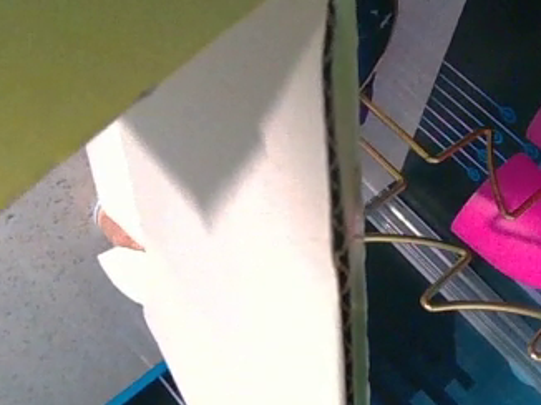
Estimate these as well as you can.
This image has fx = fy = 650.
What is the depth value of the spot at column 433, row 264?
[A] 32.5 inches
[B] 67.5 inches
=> [A] 32.5 inches
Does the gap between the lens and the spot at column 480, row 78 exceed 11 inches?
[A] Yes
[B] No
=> [A] Yes
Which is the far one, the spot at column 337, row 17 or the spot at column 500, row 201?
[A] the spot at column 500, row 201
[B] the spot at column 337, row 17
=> [A] the spot at column 500, row 201
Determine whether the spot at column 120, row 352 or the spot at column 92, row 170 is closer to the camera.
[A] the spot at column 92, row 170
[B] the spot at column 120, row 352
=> [A] the spot at column 92, row 170
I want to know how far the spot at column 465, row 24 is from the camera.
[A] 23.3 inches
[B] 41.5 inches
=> [A] 23.3 inches
